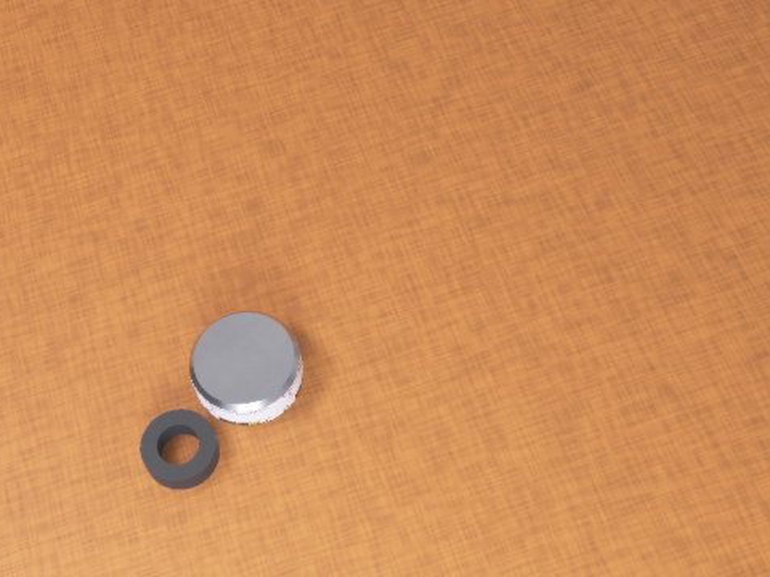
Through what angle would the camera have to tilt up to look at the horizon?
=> 61 degrees.
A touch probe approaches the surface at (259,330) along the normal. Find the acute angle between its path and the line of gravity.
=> 0 degrees.
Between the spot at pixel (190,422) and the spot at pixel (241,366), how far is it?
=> 6 cm.
